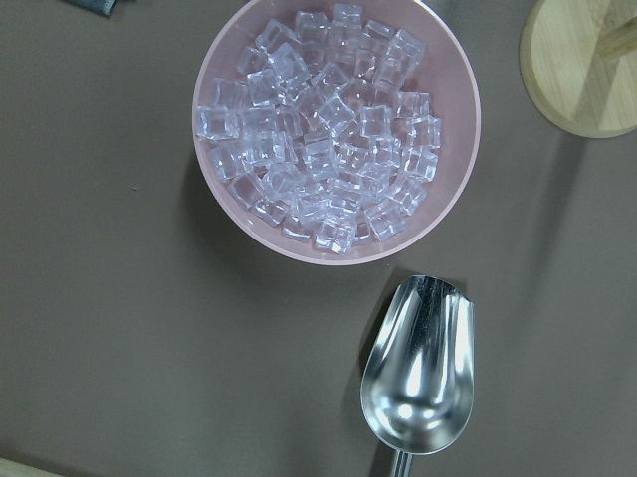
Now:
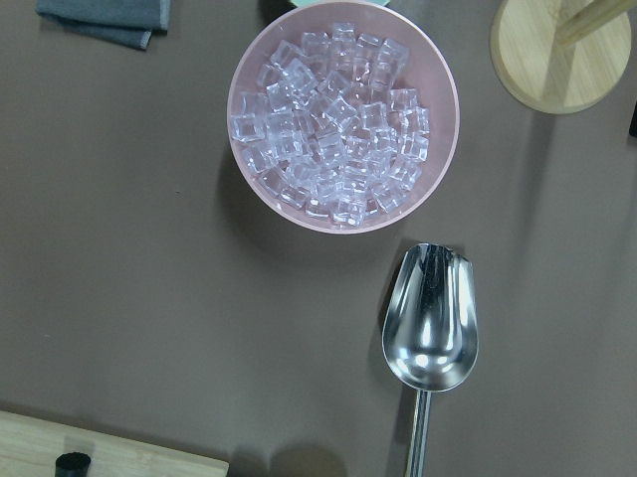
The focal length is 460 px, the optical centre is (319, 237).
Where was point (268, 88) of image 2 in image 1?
[248, 77]
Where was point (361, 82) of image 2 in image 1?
[364, 80]
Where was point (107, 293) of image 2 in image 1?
[42, 302]
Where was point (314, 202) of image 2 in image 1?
[293, 219]
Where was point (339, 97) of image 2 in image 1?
[336, 95]
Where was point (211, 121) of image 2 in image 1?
[182, 109]
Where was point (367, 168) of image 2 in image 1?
[362, 184]
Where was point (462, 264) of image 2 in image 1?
[462, 304]
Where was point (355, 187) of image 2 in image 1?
[345, 206]
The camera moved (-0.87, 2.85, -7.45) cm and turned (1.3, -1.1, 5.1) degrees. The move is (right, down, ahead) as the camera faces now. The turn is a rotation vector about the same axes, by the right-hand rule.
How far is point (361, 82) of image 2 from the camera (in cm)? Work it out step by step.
Same point in image 1: (364, 80)
Lens distortion: small
With the camera's turn undone = (364, 80) rotated by (-1.3, 1.1, -5.1) degrees = (359, 88)
Parallax in y = 88 - 82 = 6 px, too small to triangulate
Depth ~ 44.9 cm
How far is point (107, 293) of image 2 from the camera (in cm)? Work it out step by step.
Same point in image 1: (42, 302)
Lens distortion: small
With the camera's turn undone = (42, 302) rotated by (-1.3, 1.1, -5.1) degrees = (60, 336)
Parallax in x = 60 - 107 = -47 px
Pixels from centre = 60 - 319 = -259 px
Depth = (focal length * move right - pixels from centre * move ahead) / parallax = (460 * (-0.87) - (-259) * (-7.45)) / (-47) = (-400.2 - 1929.55) / (-47) = -2329.75 / (-47) = 49.6 cm
